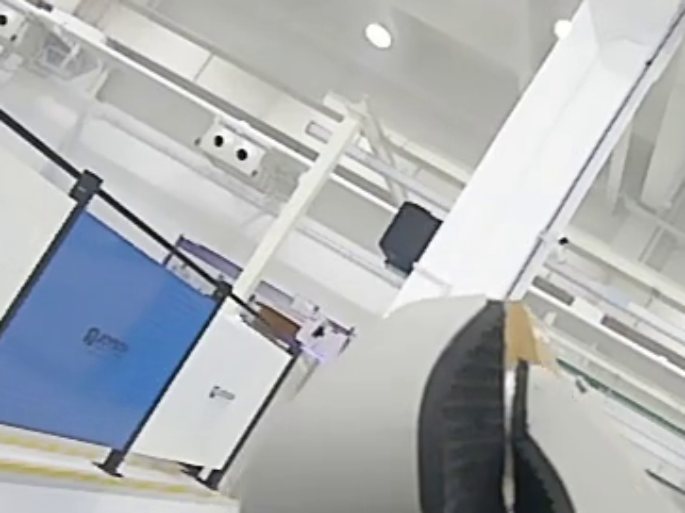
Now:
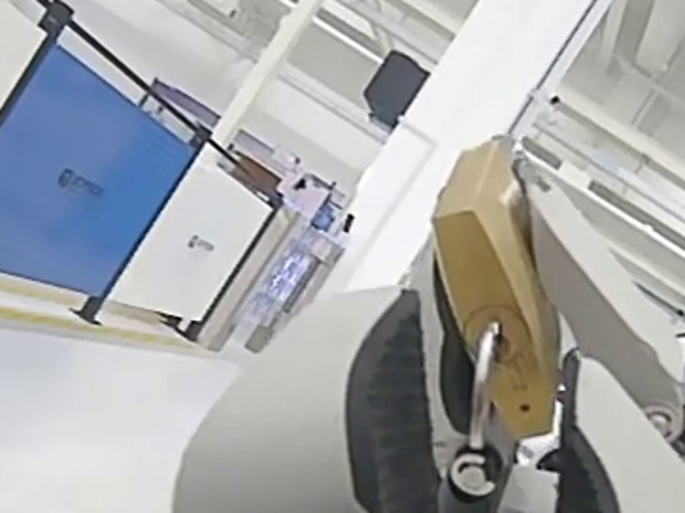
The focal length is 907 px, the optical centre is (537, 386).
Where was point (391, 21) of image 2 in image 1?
[404, 174]
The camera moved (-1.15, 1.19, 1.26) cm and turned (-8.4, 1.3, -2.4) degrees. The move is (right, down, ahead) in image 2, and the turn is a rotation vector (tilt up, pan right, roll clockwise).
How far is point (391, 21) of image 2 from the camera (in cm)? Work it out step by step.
In image 1: (404, 174)
Lens distortion: small
With the camera's turn undone = (404, 174) rotated by (8.4, -1.3, 2.4) degrees = (388, 20)
Shift in x = 388 - 391 = -3 px, too small to triangulate
Depth ~ 687.5 cm
